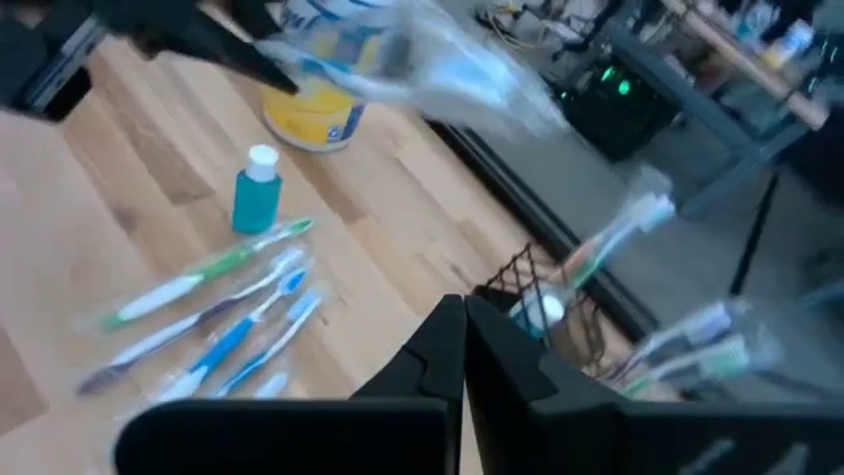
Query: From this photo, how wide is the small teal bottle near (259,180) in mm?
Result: around 34 millimeters
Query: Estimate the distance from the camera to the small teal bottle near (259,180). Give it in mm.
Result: around 344 millimeters
